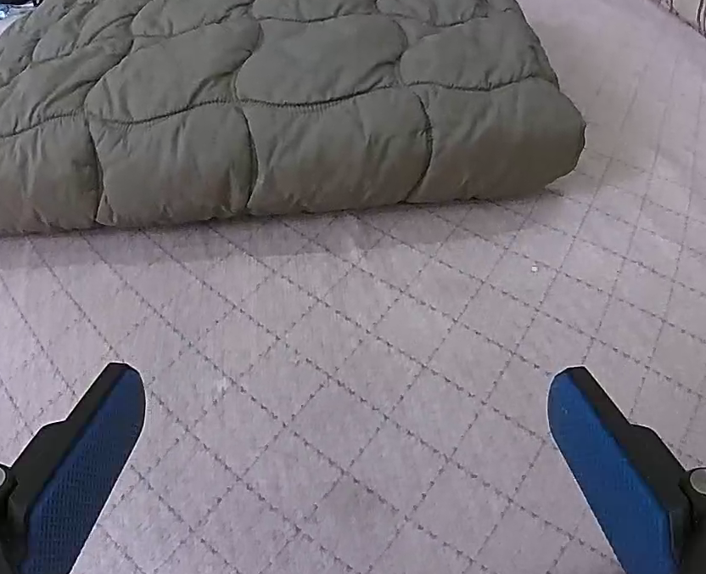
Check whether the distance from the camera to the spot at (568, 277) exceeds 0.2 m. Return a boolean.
true
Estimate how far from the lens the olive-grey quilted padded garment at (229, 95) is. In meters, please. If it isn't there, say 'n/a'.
0.289
